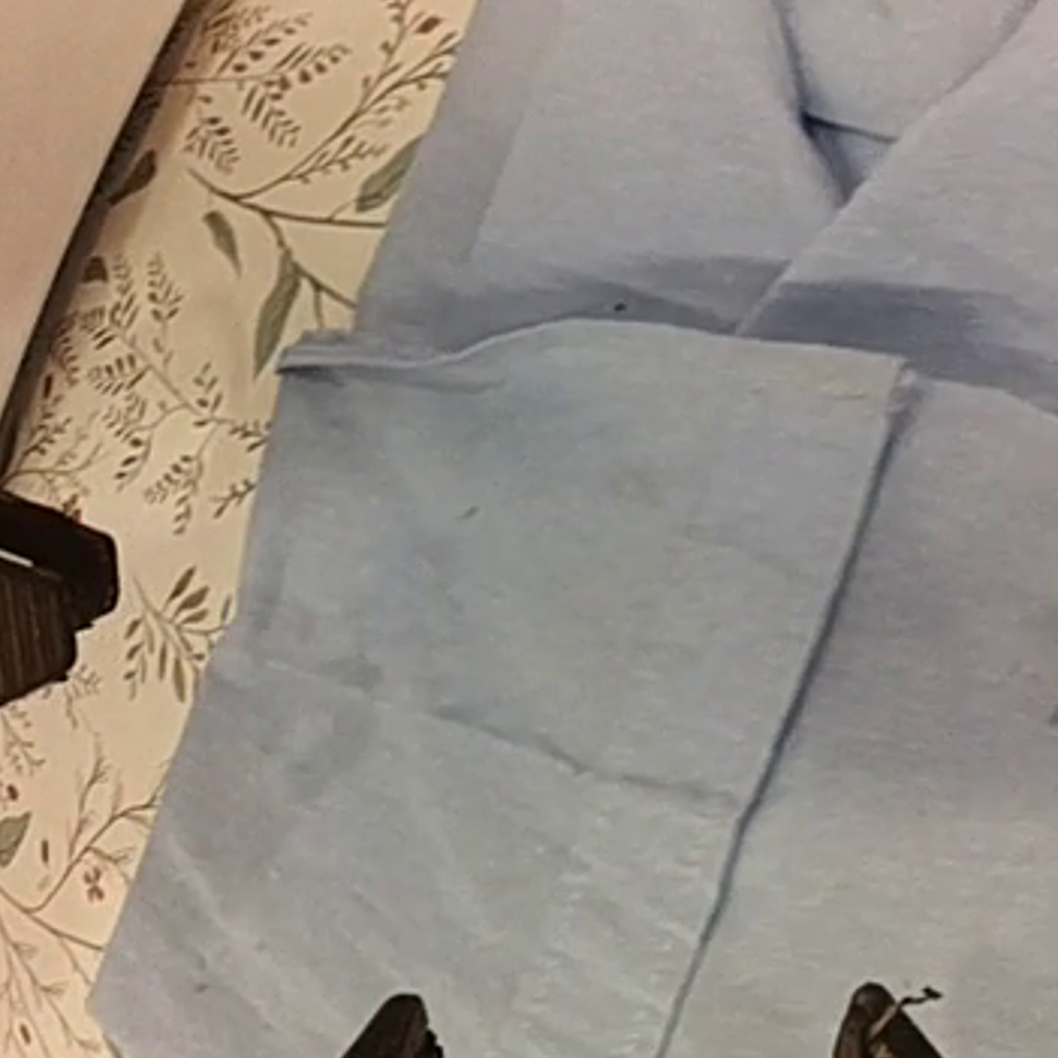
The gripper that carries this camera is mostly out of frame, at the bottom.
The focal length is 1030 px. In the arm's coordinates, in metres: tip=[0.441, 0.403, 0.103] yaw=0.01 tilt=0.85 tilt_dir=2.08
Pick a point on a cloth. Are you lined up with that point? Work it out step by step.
Cloth: at (899, 492)
Spot straight below the gripper: (854, 933)
Gap right in the picture ≈ 0.015 m
Gap up in the picture ≈ 0.072 m
Picture right, in the arm's axes = (cos(yaw), sin(yaw)) = (cos(0.01), sin(0.01)) = (1.000, 0.010)
Picture up, in the arm's axes = (-sin(yaw), cos(yaw)) = (-0.010, 1.000)
Move = gap right × picture right + gap up × picture up = 0.015 × (1.000, 0.010) + 0.072 × (-0.010, 1.000) = (0.014, 0.072) m
Target = tip + move = (0.441, 0.403) + (0.014, 0.072) = (0.455, 0.475) m
Length of the move = √(0.014² + 0.072²) = 0.073 m
Lined up (within 0.02 m)? 0.073 ≥ 0.02, so no
